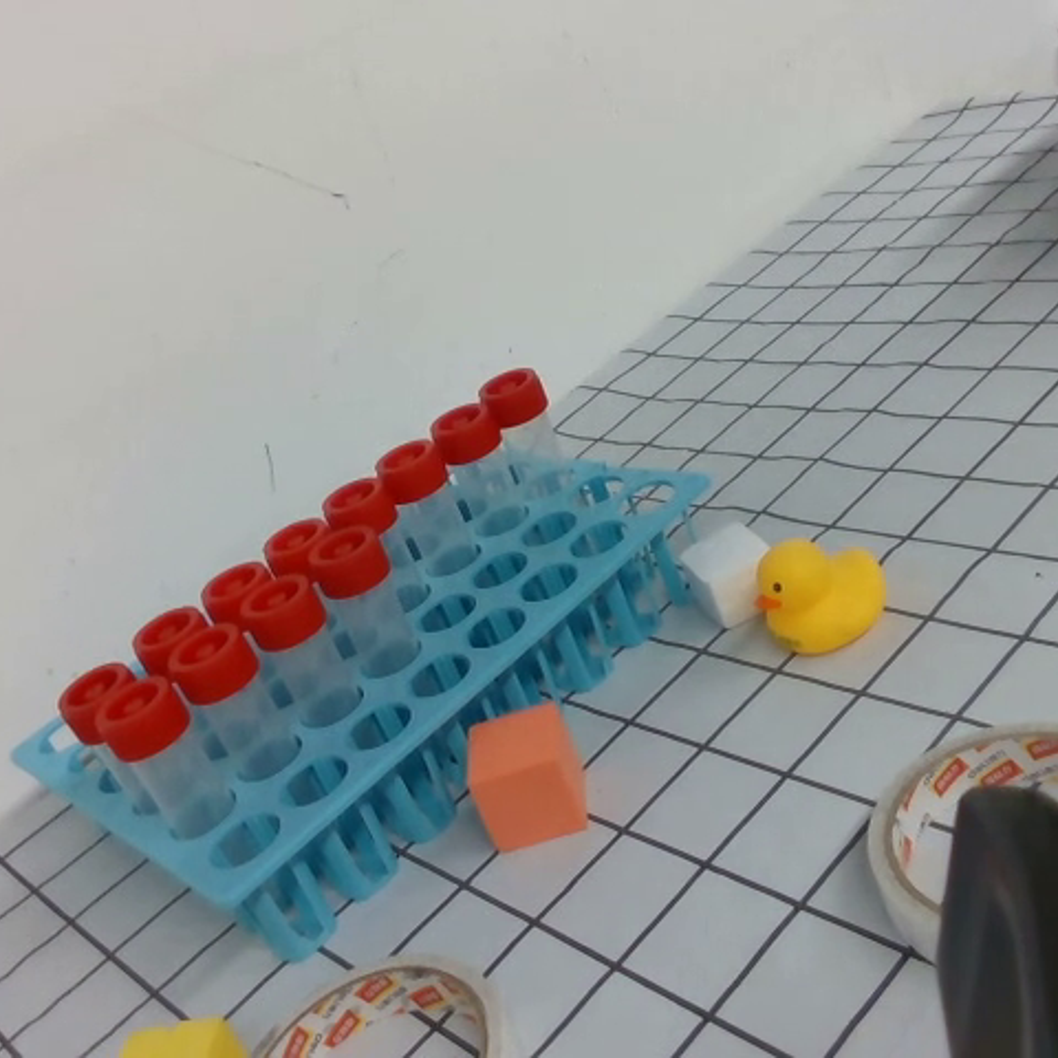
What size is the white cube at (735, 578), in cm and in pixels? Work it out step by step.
Actual size ≈ 3.9 cm
Opposite edges: (708, 536), (757, 612)
Apparent size = √((757 - 708)² + (612 - 536)²) = 90 px
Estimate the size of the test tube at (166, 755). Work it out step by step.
Actual size ≈ 6.0 cm
Opposite edges: (122, 688), (214, 826)
Apparent size = √((214 - 122)² + (826 - 688)²) = 166 px
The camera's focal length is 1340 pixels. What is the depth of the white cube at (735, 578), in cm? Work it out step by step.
Distance from the camera = focal length · actual size / apparent size = 1340 · 3.9 / 90 = 58.1 cm
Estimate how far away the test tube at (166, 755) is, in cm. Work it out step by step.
Distance from the camera = focal length · actual size / apparent size = 1340 · 6.0 / 166 = 48.4 cm
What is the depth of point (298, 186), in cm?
70.5
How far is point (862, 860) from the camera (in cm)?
42.8
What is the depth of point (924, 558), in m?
0.556
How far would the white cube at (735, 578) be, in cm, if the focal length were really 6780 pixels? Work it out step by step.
Distance from the camera = focal length · actual size / apparent size = 6780 · 3.9 / 90 = 293.8 cm
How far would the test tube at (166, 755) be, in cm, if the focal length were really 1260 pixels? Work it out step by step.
Distance from the camera = focal length · actual size / apparent size = 1260 · 6.0 / 166 = 45.5 cm
